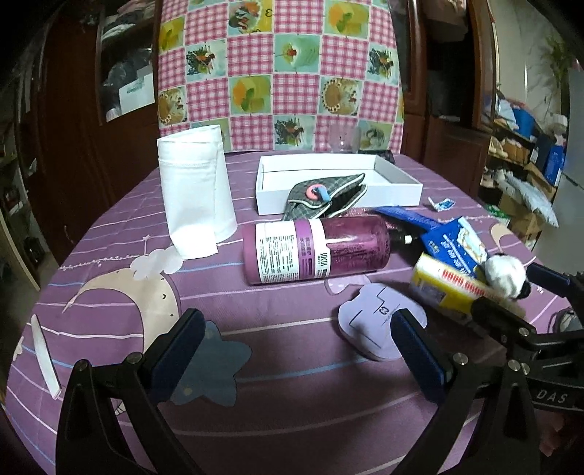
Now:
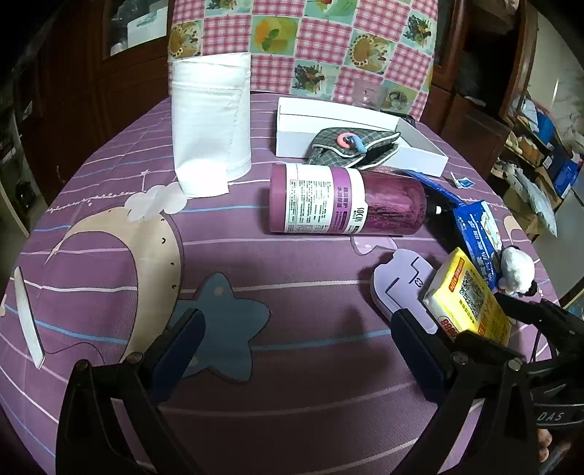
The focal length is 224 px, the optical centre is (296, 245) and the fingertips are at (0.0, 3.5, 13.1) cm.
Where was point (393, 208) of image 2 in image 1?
[355, 248]
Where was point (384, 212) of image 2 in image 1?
[347, 253]
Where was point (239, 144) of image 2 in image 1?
[222, 208]
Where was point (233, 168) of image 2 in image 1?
[220, 231]
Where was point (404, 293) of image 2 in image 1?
[369, 323]
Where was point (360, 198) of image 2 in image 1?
[322, 244]
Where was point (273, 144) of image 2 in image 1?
[255, 204]
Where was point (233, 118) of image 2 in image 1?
[212, 187]
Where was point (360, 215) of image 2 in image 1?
[324, 259]
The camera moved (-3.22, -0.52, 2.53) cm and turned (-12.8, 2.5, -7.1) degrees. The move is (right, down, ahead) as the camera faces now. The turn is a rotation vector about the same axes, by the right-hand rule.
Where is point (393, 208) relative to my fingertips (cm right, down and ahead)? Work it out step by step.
In image 1: (355, 248)
Lens distortion: too large to triangulate
Depth ≈ 16.7 cm
Right of the camera ≈ 7.8 cm
Down from the camera ≈ -2.9 cm
Offset = (right, down, depth) - fingertips = (7.8, -2.9, 16.7) - (0.0, 3.5, 13.1) = (7.8, -6.4, 3.6) cm
Between the fingers? no
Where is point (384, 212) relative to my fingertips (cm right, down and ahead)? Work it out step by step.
In image 1: (347, 253)
Lens distortion: too large to triangulate
Depth ≈ 16.8 cm
Right of the camera ≈ 7.0 cm
Down from the camera ≈ -2.6 cm
Offset = (right, down, depth) - fingertips = (7.0, -2.6, 16.8) - (0.0, 3.5, 13.1) = (7.0, -6.1, 3.7) cm
Between the fingers? no
